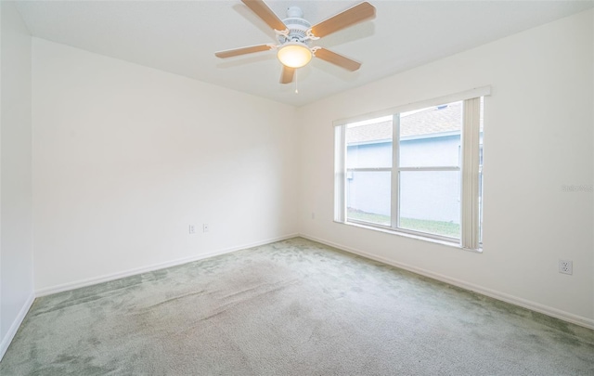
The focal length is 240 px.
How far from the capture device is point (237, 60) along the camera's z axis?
2770mm

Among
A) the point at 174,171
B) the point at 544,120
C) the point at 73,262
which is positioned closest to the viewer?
the point at 544,120

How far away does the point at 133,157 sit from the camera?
2887mm

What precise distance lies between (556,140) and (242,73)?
11.0ft

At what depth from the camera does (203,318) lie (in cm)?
203

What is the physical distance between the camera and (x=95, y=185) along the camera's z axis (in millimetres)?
2656

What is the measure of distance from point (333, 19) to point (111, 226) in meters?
3.10

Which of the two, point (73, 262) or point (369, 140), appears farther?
point (369, 140)

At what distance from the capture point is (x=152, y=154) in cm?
302

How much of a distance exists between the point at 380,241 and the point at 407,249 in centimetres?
38

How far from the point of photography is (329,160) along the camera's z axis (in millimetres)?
4113

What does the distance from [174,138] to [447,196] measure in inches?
140

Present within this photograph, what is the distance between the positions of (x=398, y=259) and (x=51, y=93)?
4.37 meters

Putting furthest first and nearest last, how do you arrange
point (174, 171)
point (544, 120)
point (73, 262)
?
1. point (174, 171)
2. point (73, 262)
3. point (544, 120)

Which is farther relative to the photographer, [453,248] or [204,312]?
[453,248]

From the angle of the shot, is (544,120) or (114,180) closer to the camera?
(544,120)

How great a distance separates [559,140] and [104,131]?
4516 millimetres

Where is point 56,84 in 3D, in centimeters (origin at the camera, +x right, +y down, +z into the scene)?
(-247, -106, 243)

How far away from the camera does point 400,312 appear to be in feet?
6.97

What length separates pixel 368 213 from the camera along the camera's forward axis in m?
3.76

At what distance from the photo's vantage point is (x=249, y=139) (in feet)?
13.0

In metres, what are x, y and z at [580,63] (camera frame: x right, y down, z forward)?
(2.33, -1.02, 1.95)

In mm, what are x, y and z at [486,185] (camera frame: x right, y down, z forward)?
(1954, -29, 2438)
